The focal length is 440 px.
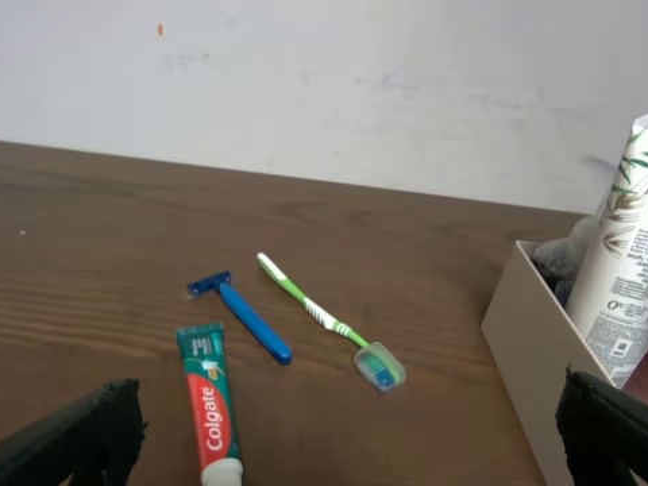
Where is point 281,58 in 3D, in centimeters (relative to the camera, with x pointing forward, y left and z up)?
(54.2, 5.2, 22.7)

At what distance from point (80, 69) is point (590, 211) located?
0.730m

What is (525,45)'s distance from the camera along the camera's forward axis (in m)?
0.523

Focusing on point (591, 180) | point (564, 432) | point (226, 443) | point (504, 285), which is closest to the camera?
point (564, 432)

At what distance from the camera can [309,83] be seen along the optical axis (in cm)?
55.5

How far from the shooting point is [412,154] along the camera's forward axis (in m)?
0.600

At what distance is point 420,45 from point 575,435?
0.528 m

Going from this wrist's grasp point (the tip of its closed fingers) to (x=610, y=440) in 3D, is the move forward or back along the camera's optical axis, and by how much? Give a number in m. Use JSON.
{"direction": "back", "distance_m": 0.021}

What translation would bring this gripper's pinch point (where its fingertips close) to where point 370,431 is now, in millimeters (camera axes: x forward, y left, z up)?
(190, -27, -89)

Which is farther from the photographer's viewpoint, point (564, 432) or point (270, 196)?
point (270, 196)

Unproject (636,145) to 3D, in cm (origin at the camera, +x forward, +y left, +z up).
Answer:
(21.9, -16.3, 5.1)

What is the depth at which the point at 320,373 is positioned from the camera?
0.322 metres

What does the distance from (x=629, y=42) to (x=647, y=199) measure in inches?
16.69

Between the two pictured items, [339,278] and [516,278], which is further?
[339,278]

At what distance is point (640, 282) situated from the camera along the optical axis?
0.782 ft

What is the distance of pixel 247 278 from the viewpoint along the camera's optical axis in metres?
0.408

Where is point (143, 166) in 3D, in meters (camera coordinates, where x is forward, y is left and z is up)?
(0.587, 0.237, 0.101)

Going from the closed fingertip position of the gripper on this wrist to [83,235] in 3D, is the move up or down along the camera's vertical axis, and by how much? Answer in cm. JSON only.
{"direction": "up", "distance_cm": 4.1}

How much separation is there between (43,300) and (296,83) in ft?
1.214

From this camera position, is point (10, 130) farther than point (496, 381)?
Yes

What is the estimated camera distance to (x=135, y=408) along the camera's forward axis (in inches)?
3.73

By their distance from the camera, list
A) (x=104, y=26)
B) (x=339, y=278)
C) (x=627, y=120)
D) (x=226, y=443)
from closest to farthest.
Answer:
1. (x=226, y=443)
2. (x=339, y=278)
3. (x=104, y=26)
4. (x=627, y=120)

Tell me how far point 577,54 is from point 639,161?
15.45 inches

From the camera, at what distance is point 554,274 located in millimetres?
301

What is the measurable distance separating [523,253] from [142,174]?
462mm

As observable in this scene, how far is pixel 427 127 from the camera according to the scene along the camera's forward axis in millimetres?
580

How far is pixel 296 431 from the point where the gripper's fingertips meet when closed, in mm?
204
